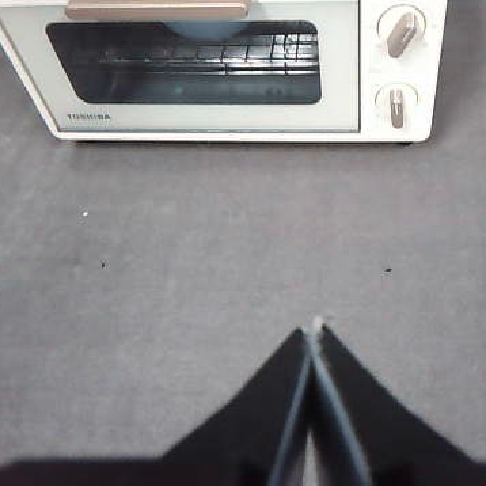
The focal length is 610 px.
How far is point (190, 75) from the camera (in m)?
0.535
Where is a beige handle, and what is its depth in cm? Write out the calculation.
Pixel: (132, 4)
Endpoints: (67, 5), (250, 2)
Apparent size = sqrt((250 - 67)^2 + (5 - 2)^2) = 183 px
True size ≈ 13.2 cm
Distance = focal length * true size / apparent size = 610 * 13.2 / 183 = 44.0 cm
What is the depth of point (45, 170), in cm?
59.9
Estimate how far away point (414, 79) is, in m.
0.511
